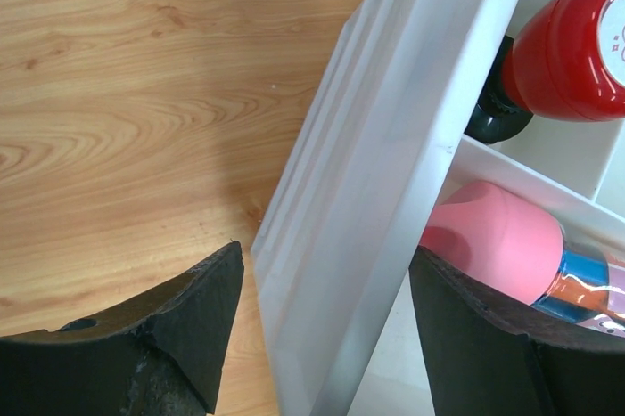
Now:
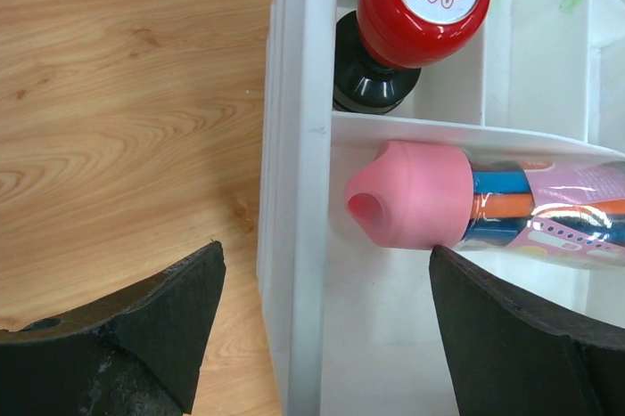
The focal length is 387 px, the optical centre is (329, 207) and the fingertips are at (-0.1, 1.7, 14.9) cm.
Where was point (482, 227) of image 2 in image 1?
[548, 306]
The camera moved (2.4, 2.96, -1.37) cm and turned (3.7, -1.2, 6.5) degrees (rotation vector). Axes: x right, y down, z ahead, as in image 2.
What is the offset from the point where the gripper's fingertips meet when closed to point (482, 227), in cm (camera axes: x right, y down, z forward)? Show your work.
Match in image 1: (548, 306)
Lens distortion: small
With the camera's turn undone = (548, 306) rotated by (-3.7, 1.2, -6.5) degrees = (574, 308)
Parallax in x = 574 - 482 = 92 px
Pixels from centre = 574 - 329 = 245 px
Depth = (focal length × move right - pixels from centre × move ahead) / parallax = (387 × 2.4 - 245 × (-1.37)) / 92 = (928.8 - (-335.65)) / 92 = 1264.45 / 92 = 13.7 cm
Right of the camera = (x - centre x) × depth / focal length = (482 - 329) × 13.7 / 387 = 5.4 cm
Down from the camera = (y - centre y) × depth / focal length = (227 - 207) × 13.7 / 387 = 0.7 cm
From the fingertips = (right, down, depth) - fingertips = (5.4, 0.7, 13.7) - (-0.1, 1.7, 14.9) = (5.5, -1.0, -1.2) cm
Would closing now pinch that exact spot? no
